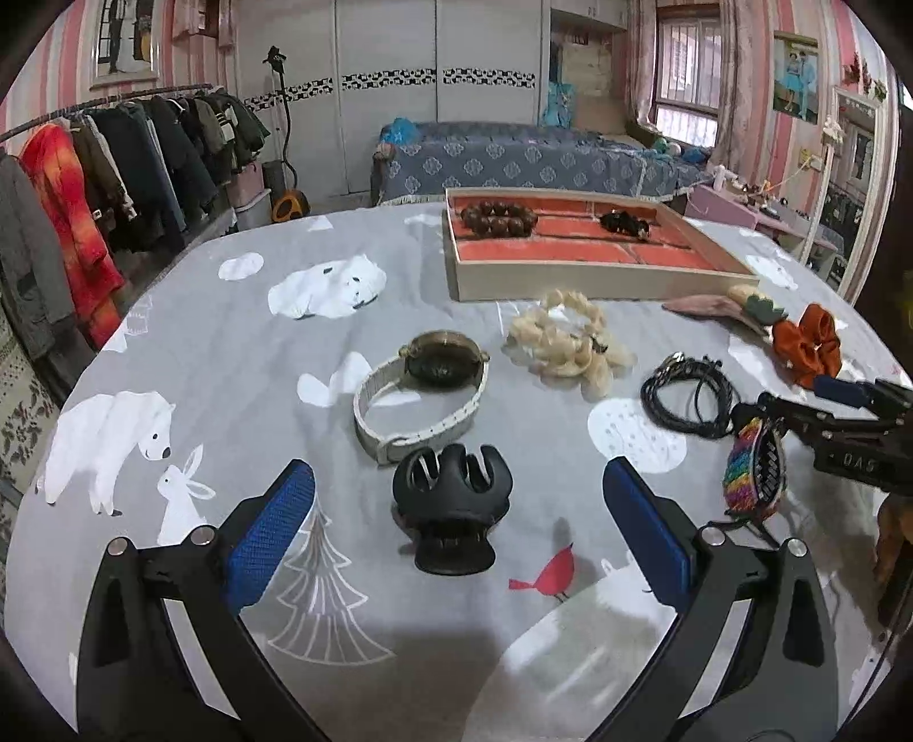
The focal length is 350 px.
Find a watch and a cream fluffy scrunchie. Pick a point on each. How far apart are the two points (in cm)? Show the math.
Watch: at (442, 359), depth ≈ 19.5 cm
Cream fluffy scrunchie: at (562, 354), depth ≈ 20.2 cm
Gap in the image plane ≈ 7.1 cm
Depth gap = 20.2 - 19.5 = 0.7 cm
Distance = √(gap in the image plane² + depth gap²) = √(7.1² + 0.7²) = 7.1 cm
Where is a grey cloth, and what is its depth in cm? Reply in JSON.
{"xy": [404, 655], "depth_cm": 9.9}
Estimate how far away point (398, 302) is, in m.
0.278
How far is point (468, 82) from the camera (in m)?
2.564
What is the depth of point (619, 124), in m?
2.840
